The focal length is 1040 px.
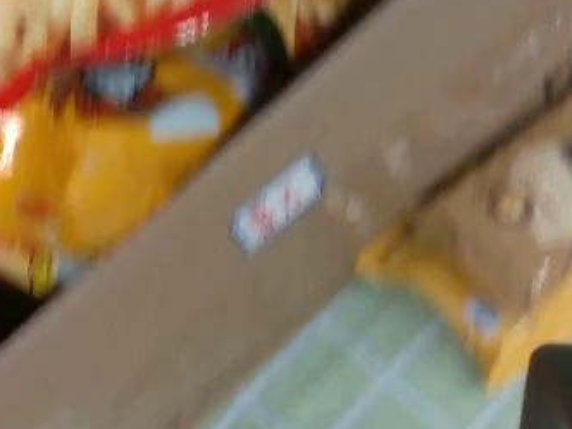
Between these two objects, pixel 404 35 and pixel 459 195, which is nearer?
pixel 404 35

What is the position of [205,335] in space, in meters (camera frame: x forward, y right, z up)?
(0.399, -0.031, -0.046)

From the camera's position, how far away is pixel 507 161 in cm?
44.2

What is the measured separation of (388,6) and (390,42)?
1.5cm

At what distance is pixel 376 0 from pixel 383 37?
45 mm

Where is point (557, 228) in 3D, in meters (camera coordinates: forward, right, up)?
(0.426, 0.106, -0.005)

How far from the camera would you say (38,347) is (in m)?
0.34

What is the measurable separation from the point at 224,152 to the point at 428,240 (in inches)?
5.40

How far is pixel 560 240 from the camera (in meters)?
0.42

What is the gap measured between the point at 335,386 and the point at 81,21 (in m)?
0.21

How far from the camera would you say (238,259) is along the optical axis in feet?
1.23

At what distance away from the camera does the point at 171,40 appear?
31.8cm

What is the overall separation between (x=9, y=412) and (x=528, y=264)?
0.20 meters

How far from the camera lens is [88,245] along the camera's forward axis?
1.170 ft

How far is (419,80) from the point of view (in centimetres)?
36.7

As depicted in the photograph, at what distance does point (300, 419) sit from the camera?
18.15 inches

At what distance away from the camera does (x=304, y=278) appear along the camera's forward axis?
41.8 centimetres

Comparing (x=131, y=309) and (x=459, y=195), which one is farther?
(x=459, y=195)

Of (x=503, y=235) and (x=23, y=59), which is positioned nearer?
(x=23, y=59)

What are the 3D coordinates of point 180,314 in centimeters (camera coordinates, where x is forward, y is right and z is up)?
(37.7, -3.8, -3.6)

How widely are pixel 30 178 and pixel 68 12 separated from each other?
80 millimetres
